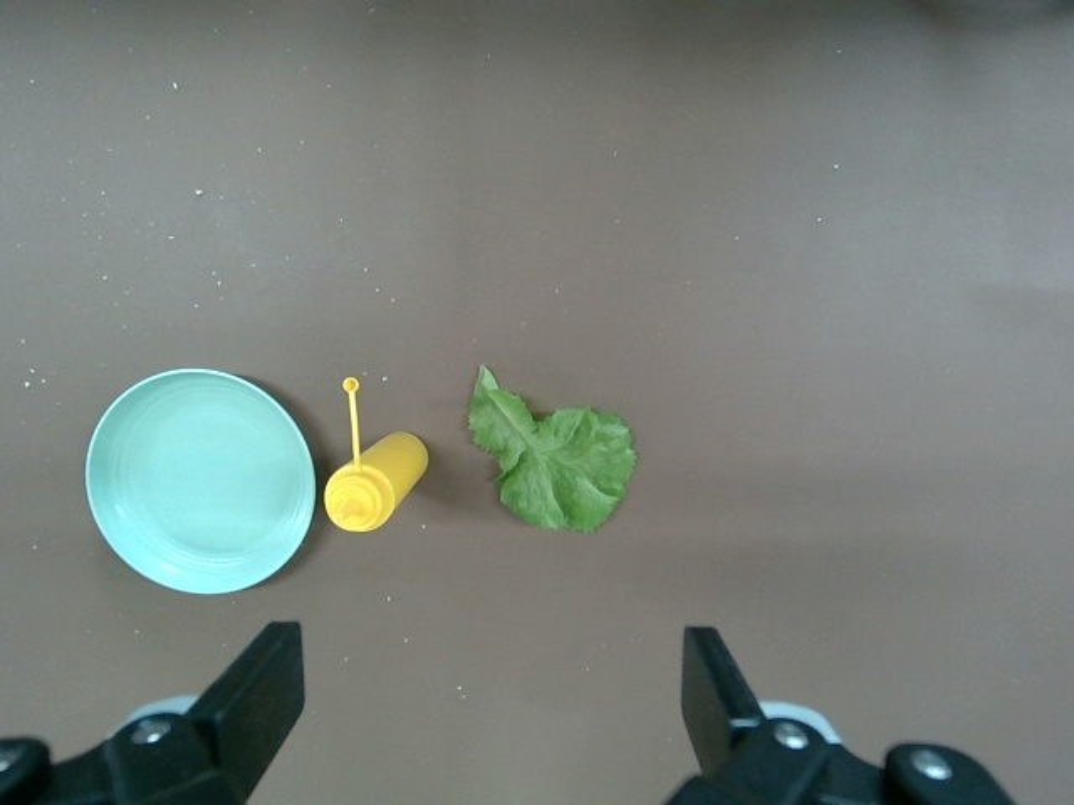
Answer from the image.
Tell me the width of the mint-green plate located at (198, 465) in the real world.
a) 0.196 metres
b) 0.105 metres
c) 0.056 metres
a
